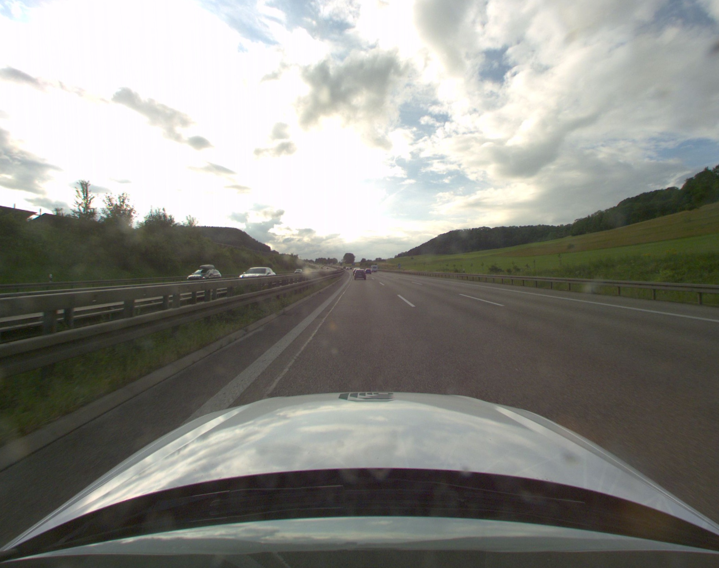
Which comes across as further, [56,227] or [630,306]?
[56,227]

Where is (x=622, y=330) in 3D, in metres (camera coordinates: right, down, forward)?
(6.03, 1.05, 7.69)

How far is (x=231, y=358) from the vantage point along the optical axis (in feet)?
18.9

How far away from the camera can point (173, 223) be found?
54.2 m

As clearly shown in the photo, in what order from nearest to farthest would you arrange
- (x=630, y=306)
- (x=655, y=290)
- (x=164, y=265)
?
1. (x=630, y=306)
2. (x=655, y=290)
3. (x=164, y=265)

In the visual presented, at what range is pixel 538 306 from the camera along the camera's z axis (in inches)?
494

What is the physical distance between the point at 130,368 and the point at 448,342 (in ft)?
17.5

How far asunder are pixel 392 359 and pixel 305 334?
291 centimetres

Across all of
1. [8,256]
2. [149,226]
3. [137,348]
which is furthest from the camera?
[149,226]

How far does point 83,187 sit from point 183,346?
148 ft

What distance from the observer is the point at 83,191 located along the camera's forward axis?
124 feet

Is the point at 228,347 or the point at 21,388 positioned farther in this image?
the point at 228,347

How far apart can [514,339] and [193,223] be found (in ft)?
221

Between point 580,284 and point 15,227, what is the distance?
44.6m

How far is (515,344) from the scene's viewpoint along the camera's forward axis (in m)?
6.49

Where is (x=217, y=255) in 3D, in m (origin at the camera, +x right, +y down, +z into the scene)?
(-26.80, -5.34, 63.06)

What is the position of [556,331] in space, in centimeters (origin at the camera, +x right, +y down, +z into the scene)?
(459, 107, 784)

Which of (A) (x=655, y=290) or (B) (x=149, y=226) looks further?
(B) (x=149, y=226)

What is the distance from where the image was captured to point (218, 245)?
6688cm

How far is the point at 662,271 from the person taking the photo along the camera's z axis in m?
18.5

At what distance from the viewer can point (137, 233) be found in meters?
40.3

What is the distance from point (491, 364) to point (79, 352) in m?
5.50

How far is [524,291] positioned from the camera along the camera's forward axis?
66.4ft
